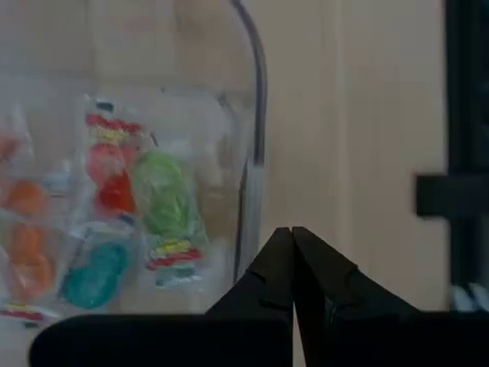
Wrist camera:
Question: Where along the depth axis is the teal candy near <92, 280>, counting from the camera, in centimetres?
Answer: 19.4 centimetres

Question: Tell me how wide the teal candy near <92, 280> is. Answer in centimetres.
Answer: 2.3 centimetres

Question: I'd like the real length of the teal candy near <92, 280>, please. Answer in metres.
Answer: 0.046 metres

